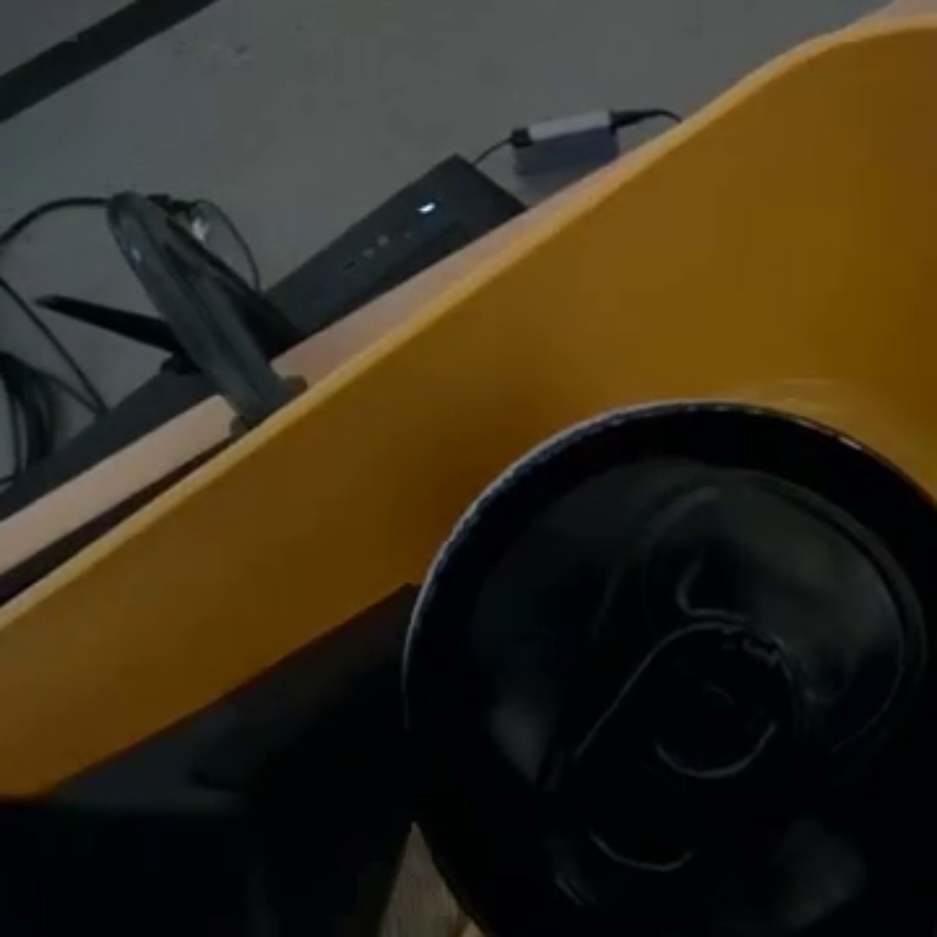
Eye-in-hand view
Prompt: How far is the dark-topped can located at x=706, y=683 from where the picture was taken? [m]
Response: 0.083 m

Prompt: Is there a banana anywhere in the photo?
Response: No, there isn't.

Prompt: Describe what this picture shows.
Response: A dim close-up shows the dark top of a can beside a curved yellow-orange panel, with a black electronic box and cables on a grey surface behind it.

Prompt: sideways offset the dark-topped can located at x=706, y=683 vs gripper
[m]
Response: 0.002 m right

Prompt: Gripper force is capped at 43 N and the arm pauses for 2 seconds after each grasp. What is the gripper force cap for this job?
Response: The gripper force is capped at 43 N.

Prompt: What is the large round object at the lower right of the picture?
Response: The top of a can

